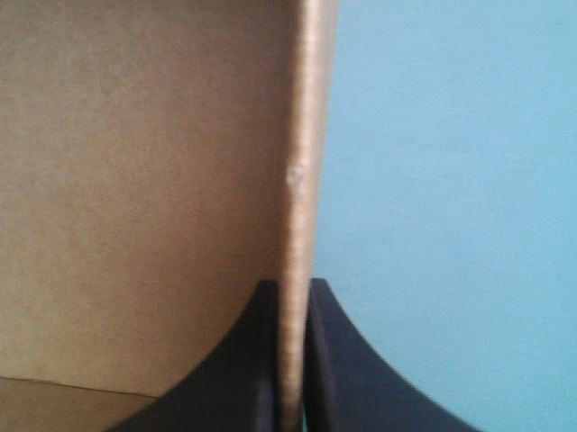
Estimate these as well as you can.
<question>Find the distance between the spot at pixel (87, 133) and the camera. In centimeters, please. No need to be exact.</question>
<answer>19 centimeters</answer>
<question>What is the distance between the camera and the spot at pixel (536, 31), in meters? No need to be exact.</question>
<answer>0.32 meters</answer>
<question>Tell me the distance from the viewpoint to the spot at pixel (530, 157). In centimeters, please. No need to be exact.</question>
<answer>31 centimeters</answer>
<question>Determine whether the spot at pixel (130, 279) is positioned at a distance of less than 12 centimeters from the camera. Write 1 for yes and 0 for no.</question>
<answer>0</answer>
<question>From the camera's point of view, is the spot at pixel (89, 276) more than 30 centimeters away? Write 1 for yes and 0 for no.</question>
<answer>0</answer>
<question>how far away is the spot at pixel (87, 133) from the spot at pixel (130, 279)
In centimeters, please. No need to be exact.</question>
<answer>6 centimeters</answer>
